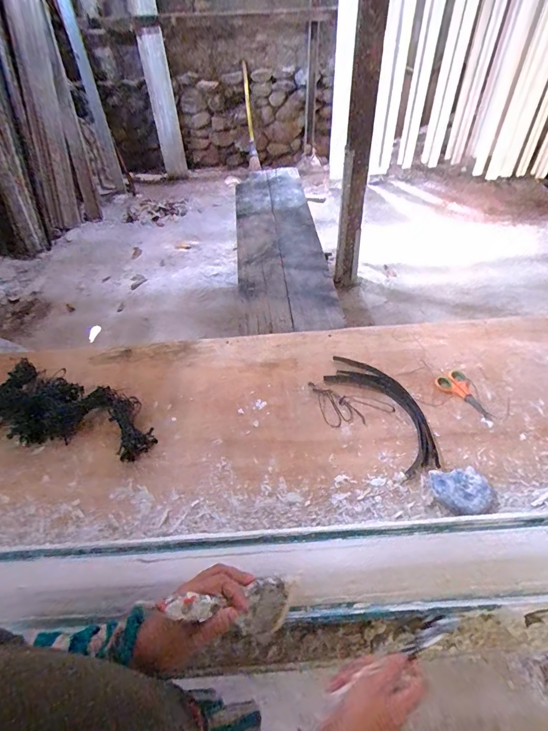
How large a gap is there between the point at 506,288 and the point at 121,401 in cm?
227.1

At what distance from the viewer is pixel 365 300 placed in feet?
7.21

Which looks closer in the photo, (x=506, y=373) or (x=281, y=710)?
(x=506, y=373)

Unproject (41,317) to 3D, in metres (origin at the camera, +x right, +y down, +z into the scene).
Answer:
(-1.391, -0.286, 2.333)

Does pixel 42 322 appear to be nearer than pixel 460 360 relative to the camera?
No

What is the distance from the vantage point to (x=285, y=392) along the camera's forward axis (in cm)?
77.5

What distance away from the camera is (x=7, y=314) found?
2.34m

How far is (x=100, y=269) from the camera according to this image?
2649mm

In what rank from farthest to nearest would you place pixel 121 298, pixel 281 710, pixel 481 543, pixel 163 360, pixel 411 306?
1. pixel 121 298
2. pixel 411 306
3. pixel 281 710
4. pixel 163 360
5. pixel 481 543

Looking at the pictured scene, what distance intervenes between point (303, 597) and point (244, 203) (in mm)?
1938

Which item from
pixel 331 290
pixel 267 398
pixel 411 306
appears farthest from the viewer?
pixel 411 306

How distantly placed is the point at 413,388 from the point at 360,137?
4.358 ft

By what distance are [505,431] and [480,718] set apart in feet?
2.88

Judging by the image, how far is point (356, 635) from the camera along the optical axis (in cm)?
48.6

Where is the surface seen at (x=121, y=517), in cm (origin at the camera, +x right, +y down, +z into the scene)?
(-23.9, 23.7, 60.9)

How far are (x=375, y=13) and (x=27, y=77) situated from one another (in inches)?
64.68

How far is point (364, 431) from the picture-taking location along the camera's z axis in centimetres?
70.7

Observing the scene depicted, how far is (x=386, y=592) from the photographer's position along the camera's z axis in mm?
479

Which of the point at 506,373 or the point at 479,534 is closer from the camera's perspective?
the point at 479,534

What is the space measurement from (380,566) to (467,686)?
0.93 meters

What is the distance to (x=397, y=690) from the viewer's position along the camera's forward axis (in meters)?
0.39

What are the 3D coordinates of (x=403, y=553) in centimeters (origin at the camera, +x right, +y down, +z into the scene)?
(16.8, 24.3, 50.4)

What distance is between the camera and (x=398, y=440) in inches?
27.11
